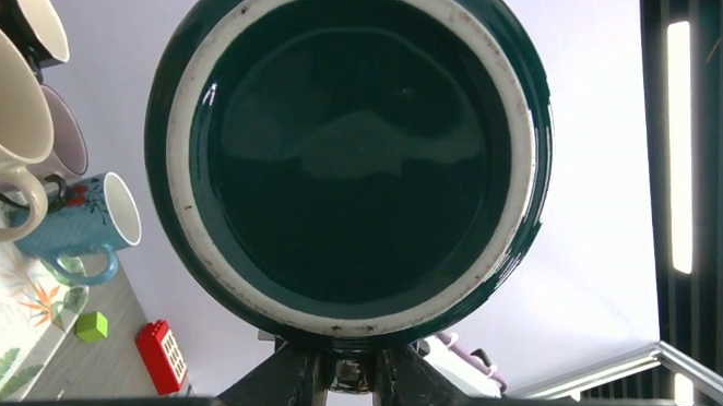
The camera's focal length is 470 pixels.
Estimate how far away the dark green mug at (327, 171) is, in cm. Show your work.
True size ≈ 8.2 cm
Edge pixels: (147, 171), (548, 171)
Size in pixels = 548 − 147 = 401 px
Depth = focal length × true size / size in pixels = 470 × 8.2 / 401 = 9.6 cm
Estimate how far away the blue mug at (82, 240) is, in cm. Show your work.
True size ≈ 11.2 cm
Edge pixels: (55, 269), (129, 191)
Size in pixels = √((129 − 55)² + (269 − 191)²) = 108 px
Depth = focal length × true size / size in pixels = 470 × 11.2 / 108 = 48.7 cm
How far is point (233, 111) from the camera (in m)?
0.099
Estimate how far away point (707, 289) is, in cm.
222.6
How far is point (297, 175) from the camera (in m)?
0.104
